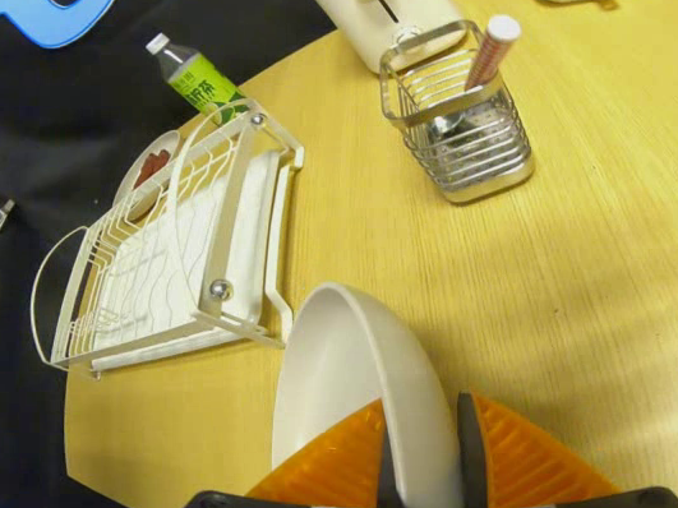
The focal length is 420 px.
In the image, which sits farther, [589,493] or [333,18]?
[333,18]

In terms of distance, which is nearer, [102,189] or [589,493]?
[589,493]

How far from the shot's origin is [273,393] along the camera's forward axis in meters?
0.300

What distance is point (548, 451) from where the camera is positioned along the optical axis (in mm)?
91

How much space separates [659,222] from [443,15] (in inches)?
12.01

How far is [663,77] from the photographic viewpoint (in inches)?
8.42

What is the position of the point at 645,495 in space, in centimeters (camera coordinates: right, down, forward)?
(5.7, 6.0, 5.4)

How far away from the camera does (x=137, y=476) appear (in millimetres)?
361

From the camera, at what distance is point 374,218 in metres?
0.320

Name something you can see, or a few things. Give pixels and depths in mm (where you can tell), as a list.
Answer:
- basket (460,129): 213 mm
- plate (364,397)
- spoon (489,59): 154 mm

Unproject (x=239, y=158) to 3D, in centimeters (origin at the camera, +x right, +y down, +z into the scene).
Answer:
(-9.0, -9.3, 35.3)

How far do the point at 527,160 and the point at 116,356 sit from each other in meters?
0.483

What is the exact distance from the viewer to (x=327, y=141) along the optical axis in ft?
1.368

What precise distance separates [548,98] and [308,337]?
0.863 ft

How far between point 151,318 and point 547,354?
0.410 metres

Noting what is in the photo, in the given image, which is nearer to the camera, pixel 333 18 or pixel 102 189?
pixel 333 18

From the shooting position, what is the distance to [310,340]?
0.234 metres

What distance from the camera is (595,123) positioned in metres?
0.236
